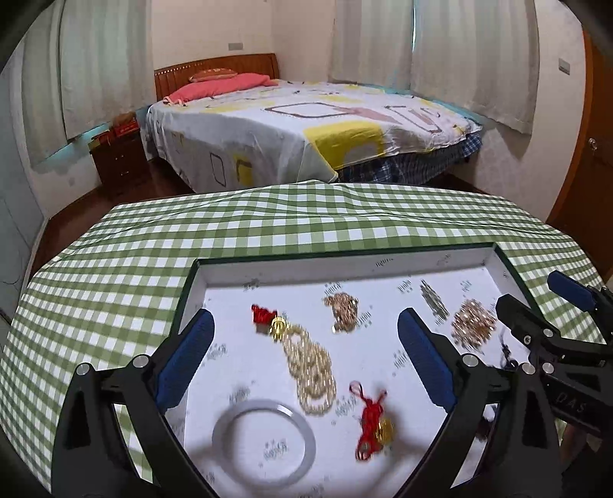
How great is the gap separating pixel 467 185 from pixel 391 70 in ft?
3.198

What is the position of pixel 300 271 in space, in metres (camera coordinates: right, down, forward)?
(-0.006, 0.022, 0.213)

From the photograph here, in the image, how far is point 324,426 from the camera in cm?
12.5

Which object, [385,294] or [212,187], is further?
[212,187]

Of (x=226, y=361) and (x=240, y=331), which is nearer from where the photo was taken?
(x=226, y=361)

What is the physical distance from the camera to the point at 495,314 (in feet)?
0.590

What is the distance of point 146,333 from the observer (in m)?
0.173

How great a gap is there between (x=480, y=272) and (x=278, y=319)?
0.757ft

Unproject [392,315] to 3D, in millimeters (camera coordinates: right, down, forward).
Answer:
(75, 60, 191)

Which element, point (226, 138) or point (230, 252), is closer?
point (230, 252)

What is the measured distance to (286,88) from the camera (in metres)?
1.327

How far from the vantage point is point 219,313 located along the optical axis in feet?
0.635

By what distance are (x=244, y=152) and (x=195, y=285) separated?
1.386 ft

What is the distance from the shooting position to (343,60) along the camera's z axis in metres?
1.462

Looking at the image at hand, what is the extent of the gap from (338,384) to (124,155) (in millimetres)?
2023

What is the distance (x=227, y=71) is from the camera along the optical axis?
1.512 metres

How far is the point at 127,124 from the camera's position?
124.7cm

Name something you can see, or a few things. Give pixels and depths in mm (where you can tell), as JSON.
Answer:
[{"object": "bed", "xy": [306, 125], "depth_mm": 418}, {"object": "pearl necklace", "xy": [310, 364]}, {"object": "silver bangle", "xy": [264, 440]}, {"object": "rhinestone clip", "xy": [432, 299], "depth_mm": 201}, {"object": "gold flower brooch", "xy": [472, 323], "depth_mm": 168}, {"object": "wooden nightstand", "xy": [119, 153], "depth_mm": 1275}]
